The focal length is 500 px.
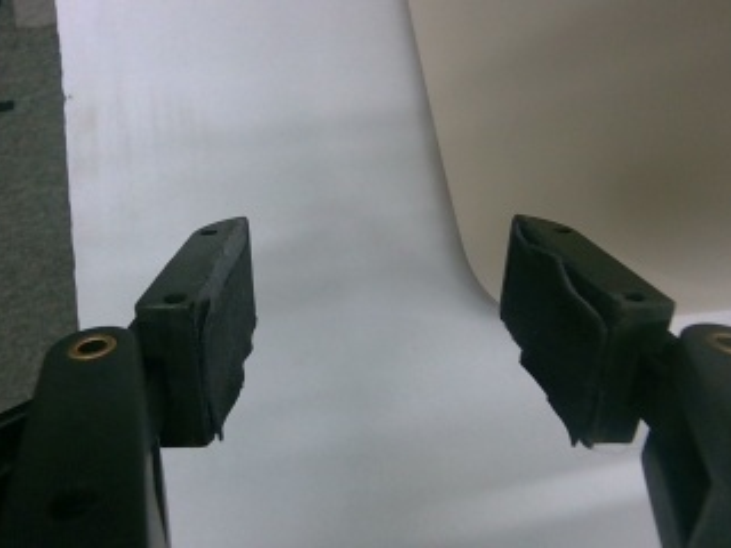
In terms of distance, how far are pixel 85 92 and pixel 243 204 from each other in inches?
2.92

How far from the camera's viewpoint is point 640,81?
20.5 cm

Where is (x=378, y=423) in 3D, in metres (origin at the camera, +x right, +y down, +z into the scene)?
(0.004, 0.051, 0.169)

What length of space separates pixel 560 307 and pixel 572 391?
15mm

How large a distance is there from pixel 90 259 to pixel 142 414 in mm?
128

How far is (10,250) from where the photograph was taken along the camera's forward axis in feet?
2.55

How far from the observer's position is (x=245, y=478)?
0.525 ft

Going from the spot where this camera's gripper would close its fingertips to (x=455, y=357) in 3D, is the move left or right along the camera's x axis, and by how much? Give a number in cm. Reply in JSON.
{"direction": "right", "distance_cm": 3.2}

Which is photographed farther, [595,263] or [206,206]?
[206,206]

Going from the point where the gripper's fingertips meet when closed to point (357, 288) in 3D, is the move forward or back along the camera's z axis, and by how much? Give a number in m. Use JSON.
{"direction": "forward", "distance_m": 0.070}

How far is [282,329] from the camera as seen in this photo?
0.17 metres

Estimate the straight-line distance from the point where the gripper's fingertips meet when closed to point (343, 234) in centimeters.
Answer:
7.5

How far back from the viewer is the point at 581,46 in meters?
0.21

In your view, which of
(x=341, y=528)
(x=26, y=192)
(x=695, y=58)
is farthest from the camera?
(x=26, y=192)

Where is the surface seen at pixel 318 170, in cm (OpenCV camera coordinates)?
(-1.8, -3.9, 18.6)

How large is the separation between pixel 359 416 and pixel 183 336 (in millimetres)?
104

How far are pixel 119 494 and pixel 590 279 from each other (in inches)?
2.96

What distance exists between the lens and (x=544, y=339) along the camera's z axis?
0.308 ft

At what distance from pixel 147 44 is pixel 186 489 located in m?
0.16

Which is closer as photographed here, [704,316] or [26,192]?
[704,316]

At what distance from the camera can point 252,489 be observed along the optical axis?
16.0 centimetres

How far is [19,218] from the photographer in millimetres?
790

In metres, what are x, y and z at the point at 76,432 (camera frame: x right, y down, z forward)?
(-0.035, 0.019, 0.058)

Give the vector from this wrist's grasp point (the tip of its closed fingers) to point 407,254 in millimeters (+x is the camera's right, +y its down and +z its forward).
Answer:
(15, -3, 75)

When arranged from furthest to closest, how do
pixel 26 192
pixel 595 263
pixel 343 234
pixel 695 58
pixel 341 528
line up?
pixel 26 192 → pixel 695 58 → pixel 343 234 → pixel 341 528 → pixel 595 263

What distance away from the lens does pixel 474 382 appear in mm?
176

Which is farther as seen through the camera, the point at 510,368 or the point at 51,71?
the point at 51,71
